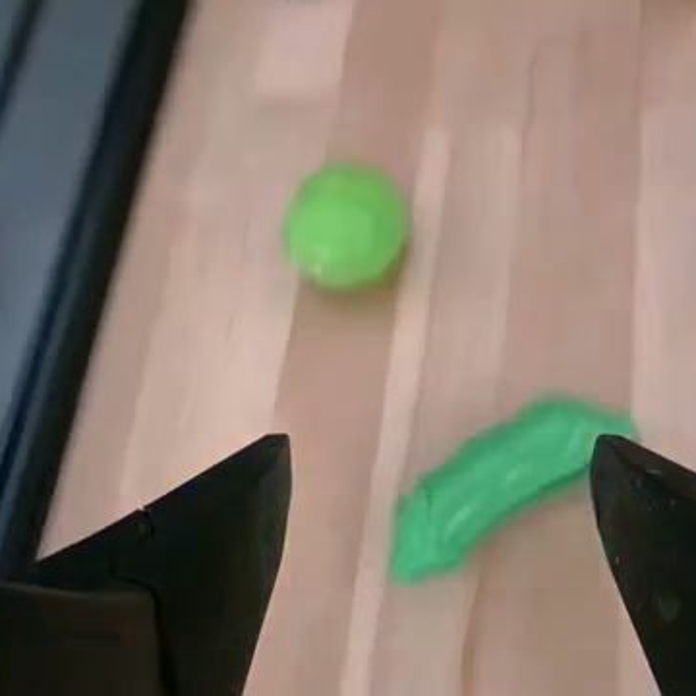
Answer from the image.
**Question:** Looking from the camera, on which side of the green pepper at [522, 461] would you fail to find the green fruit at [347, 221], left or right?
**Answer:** right

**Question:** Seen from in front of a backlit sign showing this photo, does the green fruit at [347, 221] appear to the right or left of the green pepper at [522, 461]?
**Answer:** left

